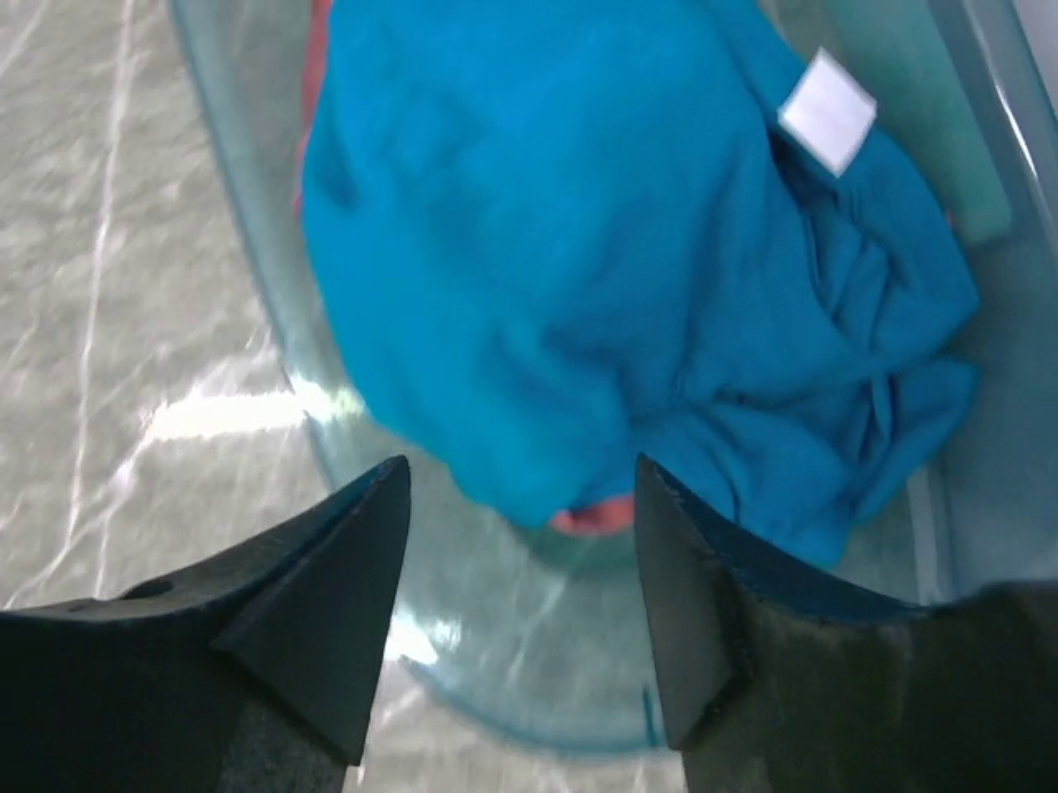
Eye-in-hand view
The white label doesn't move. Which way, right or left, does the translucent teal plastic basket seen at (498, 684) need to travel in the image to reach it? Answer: Right.
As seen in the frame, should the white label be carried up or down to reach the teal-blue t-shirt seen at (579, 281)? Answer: Down.
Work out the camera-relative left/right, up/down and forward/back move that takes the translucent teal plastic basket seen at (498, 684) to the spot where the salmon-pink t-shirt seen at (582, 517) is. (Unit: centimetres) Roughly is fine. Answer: 4 cm right / 8 cm up / 3 cm back.
